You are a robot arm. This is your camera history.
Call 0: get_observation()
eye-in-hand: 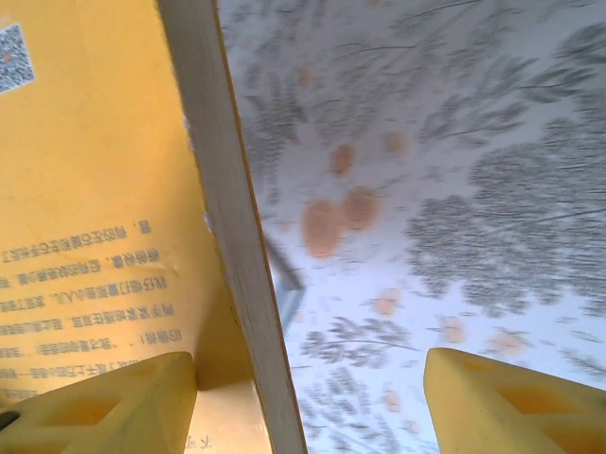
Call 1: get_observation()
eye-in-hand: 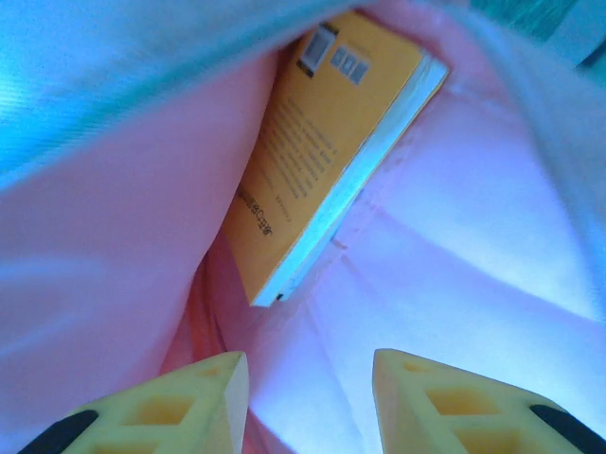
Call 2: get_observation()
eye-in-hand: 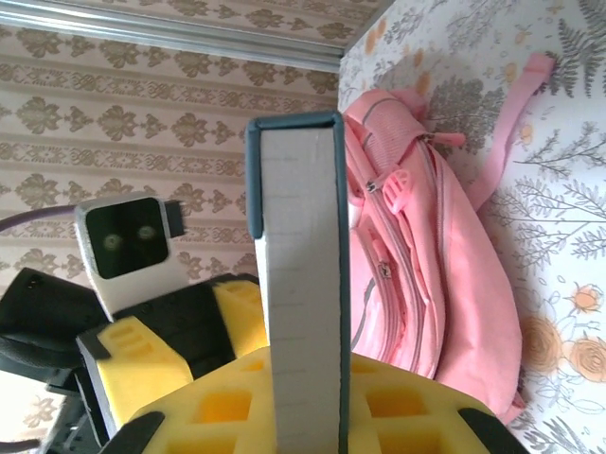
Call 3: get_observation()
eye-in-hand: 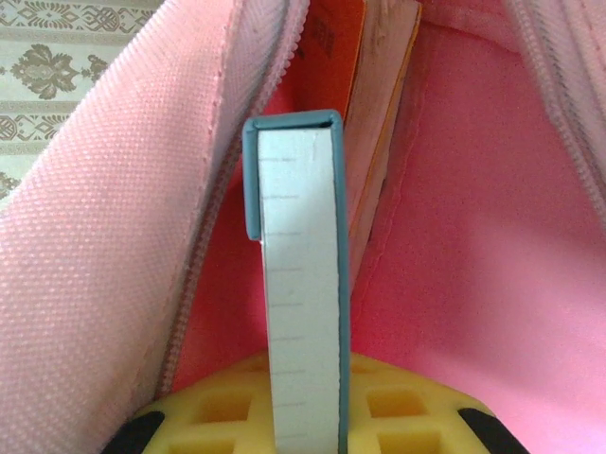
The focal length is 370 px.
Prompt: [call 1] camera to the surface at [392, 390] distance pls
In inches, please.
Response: 3.0 inches or so.

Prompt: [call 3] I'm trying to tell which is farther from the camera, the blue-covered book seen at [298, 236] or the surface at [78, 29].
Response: Farther: the surface at [78, 29]

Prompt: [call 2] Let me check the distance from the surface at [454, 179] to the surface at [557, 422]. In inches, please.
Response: About 7.7 inches apart.

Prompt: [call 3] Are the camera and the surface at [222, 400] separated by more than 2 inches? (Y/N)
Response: Y.

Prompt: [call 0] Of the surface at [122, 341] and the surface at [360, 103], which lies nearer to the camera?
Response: I'd say the surface at [122, 341].

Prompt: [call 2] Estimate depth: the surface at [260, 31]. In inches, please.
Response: Depth: 28.3 inches.

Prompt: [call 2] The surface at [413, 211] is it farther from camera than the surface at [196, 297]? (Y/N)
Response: Y.

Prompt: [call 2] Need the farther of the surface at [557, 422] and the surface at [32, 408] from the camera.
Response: I'd go with the surface at [32, 408].

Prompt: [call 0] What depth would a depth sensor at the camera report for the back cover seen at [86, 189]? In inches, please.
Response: Around 3.7 inches.

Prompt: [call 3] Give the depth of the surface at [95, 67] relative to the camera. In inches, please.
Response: 19.4 inches or so.

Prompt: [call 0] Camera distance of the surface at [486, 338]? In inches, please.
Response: 7.7 inches, roughly.

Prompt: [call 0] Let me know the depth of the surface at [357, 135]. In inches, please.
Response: Roughly 10.1 inches from the viewpoint.

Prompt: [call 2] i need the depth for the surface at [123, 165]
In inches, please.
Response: Approximately 28.2 inches.

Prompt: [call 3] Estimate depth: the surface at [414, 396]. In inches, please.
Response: It's 2.8 inches away.

